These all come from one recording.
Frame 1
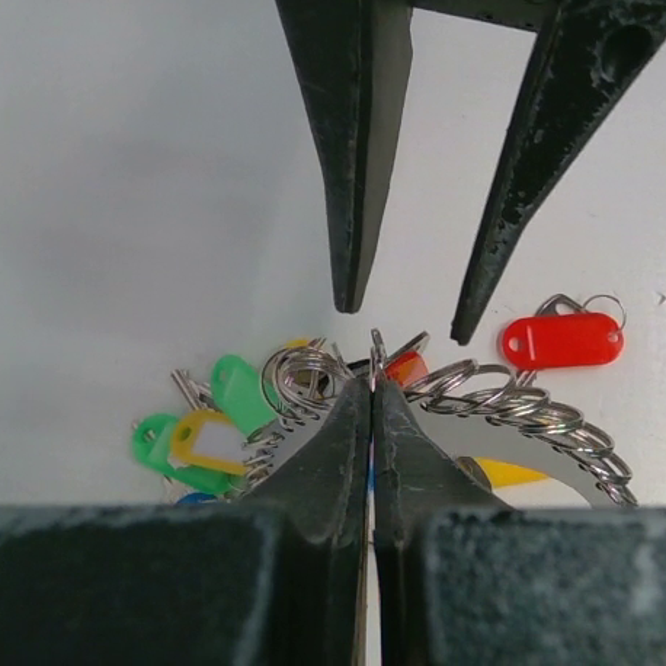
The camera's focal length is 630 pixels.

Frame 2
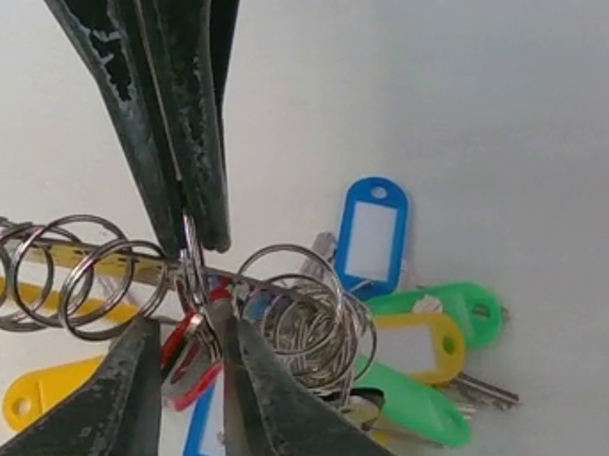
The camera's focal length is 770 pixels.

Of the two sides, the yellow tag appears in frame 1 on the left.
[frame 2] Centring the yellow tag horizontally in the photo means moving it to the left.
